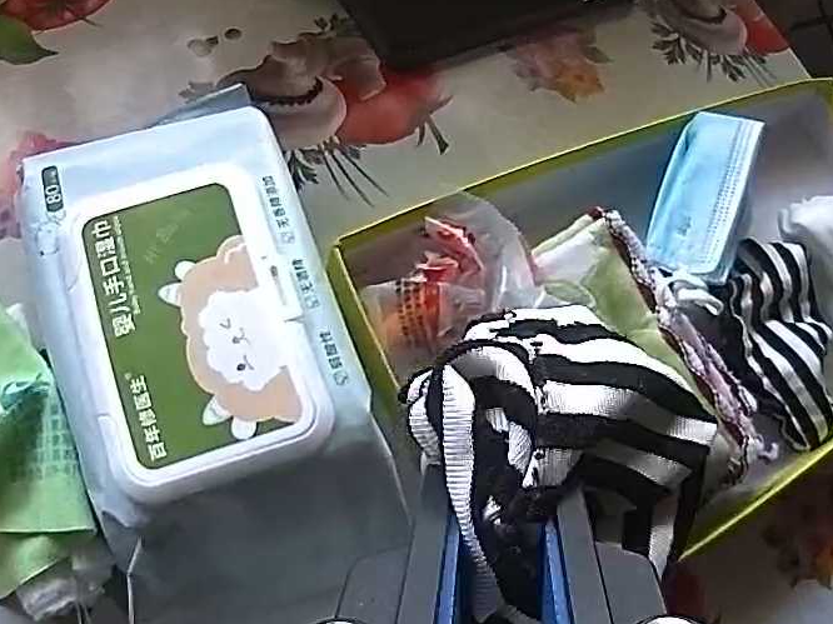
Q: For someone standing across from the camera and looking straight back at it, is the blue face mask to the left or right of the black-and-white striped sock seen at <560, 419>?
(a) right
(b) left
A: (b) left
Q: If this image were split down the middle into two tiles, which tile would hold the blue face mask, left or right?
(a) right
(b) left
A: (a) right
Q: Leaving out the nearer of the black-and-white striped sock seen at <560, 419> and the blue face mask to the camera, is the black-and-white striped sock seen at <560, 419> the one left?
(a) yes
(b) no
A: (b) no
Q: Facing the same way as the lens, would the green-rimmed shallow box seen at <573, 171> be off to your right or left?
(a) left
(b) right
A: (b) right
